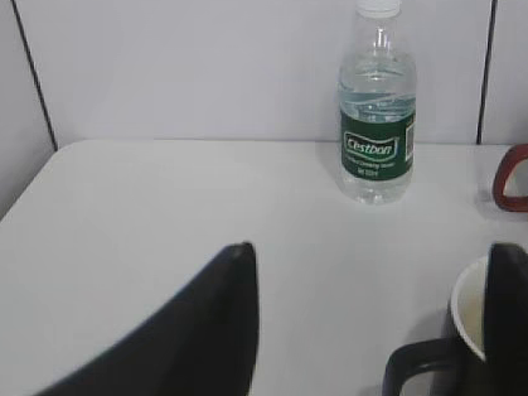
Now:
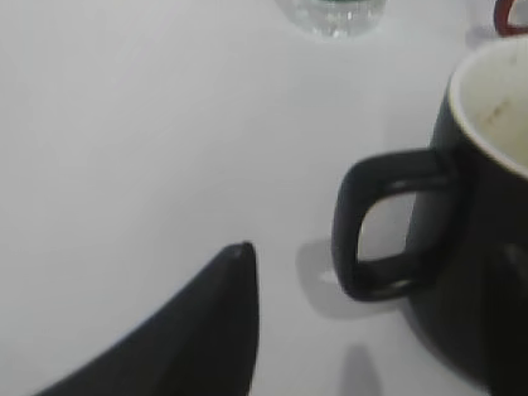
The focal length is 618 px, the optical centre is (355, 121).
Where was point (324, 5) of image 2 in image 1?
[366, 183]
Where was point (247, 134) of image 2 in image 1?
[315, 295]
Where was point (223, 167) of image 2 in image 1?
[300, 324]
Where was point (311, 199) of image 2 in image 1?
[364, 350]
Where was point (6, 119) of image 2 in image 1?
[147, 287]
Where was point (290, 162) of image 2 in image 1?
[347, 318]
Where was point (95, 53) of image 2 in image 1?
[199, 226]
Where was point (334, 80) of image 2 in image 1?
[375, 244]
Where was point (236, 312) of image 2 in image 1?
on the gripper
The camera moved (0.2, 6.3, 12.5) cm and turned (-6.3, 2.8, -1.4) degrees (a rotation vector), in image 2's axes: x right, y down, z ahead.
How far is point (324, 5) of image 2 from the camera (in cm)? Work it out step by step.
Match in image 1: (366, 183)
Lens distortion: small
Without the rotation = (366, 183) rotated by (6.3, -2.8, 1.4) degrees = (335, 115)
Parallax in y = 115 - 5 = 110 px
Pixels from centre = 115 - 121 = -6 px
Depth = (focal length * move down - pixels from centre * move ahead) / parallax = (618 * 6.3 - (-6) * 12.5) / 110 = (3893.4 - (-75)) / 110 = 3968.4 / 110 = 36.1 cm
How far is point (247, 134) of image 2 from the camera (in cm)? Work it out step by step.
Match in image 1: (315, 295)
Lens distortion: small
Without the rotation = (315, 295) rotated by (6.3, -2.8, 1.4) degrees = (283, 223)
Parallax in y = 223 - 134 = 89 px
Pixels from centre = 223 - 121 = 102 px
Depth = (focal length * move down - pixels from centre * move ahead) / parallax = (618 * 6.3 - 102 * 12.5) / 89 = (3893.4 - 1275) / 89 = 2618.4 / 89 = 29.4 cm
